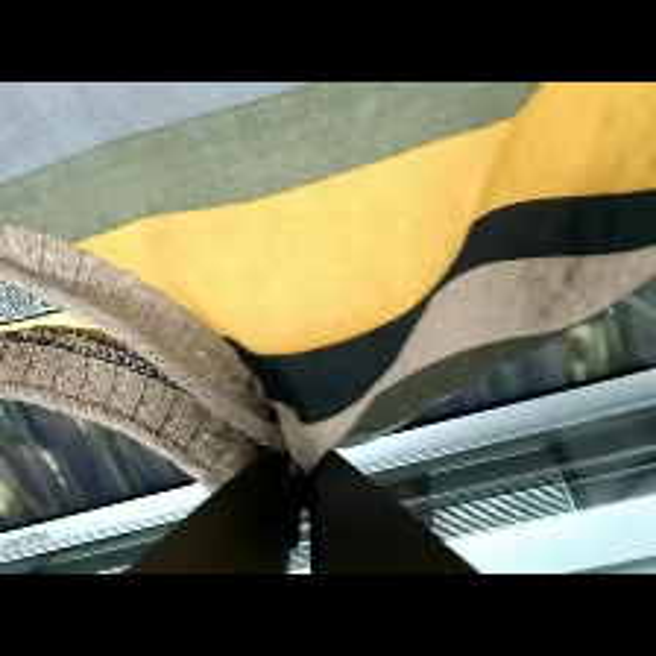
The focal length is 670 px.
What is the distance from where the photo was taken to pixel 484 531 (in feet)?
0.752

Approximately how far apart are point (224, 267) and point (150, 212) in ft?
0.083

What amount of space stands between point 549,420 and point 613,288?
4.6 cm

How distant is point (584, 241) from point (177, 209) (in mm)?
109

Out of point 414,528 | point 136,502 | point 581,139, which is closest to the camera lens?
point 414,528

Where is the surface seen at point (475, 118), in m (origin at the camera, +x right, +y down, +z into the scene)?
(0.048, -0.062, 0.170)

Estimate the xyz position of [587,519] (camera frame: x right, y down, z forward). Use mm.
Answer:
(100, 51, 224)

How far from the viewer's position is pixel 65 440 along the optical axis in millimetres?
224

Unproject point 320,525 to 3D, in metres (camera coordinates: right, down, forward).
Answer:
(0.007, 0.031, 0.130)

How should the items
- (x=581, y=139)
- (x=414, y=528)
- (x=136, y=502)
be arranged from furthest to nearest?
(x=136, y=502)
(x=581, y=139)
(x=414, y=528)

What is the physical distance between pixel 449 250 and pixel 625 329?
0.191 ft

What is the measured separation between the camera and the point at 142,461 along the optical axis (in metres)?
0.225

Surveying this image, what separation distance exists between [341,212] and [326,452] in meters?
0.067

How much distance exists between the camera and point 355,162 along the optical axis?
176 mm

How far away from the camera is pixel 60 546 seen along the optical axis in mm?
244

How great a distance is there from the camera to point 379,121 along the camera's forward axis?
171 mm

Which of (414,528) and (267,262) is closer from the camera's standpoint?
(414,528)

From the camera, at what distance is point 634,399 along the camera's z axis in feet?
0.668

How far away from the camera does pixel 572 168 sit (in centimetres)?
17.2

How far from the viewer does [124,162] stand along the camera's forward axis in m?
0.181

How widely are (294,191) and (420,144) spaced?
0.113 ft

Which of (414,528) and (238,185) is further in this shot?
(238,185)

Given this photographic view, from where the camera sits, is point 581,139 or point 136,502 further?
point 136,502
